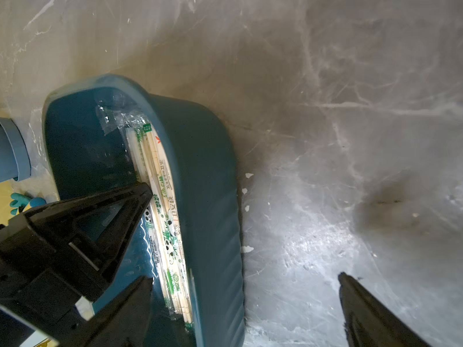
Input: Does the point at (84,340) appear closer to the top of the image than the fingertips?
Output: No.
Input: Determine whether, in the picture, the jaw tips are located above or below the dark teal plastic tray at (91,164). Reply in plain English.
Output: In the picture, the jaw tips are below the dark teal plastic tray at (91,164).
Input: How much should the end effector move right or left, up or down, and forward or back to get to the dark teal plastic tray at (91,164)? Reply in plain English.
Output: To land the fingertips on the dark teal plastic tray, translate the gripper 139 millimeters to the left, 14 millimeters up and 104 millimeters forward.
